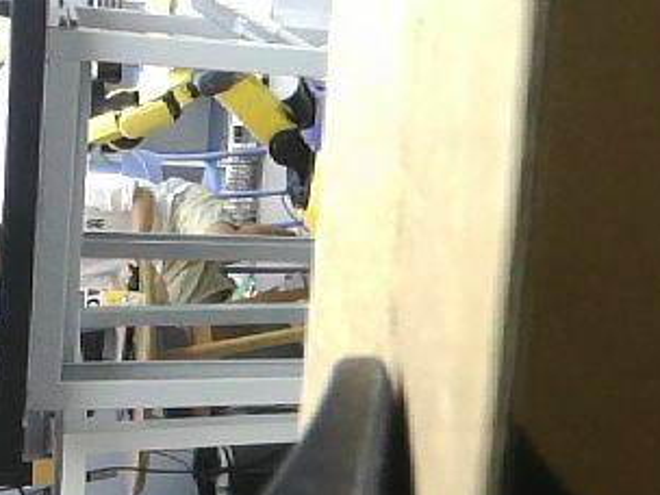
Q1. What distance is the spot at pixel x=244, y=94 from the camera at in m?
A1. 3.2 m

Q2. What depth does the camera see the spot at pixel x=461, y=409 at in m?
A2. 0.1 m

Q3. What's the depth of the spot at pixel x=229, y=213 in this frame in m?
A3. 3.6 m

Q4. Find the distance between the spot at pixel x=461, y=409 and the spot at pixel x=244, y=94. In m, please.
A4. 3.2 m

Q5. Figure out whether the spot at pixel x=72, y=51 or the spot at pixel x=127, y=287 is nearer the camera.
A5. The spot at pixel x=72, y=51

